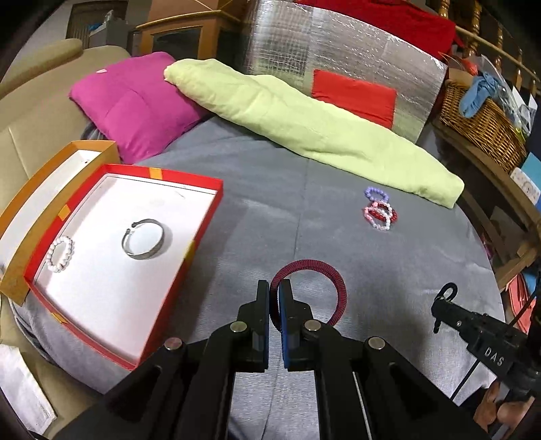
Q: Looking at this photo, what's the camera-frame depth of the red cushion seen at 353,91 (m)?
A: 0.721 m
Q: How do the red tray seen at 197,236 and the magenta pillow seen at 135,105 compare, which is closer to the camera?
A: The red tray
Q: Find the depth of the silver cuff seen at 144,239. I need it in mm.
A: 232 mm
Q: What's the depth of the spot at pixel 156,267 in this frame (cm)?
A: 21.2 cm
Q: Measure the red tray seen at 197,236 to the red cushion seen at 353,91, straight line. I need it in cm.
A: 92.4 cm
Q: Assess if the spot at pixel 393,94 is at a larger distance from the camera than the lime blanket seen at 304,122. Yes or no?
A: Yes
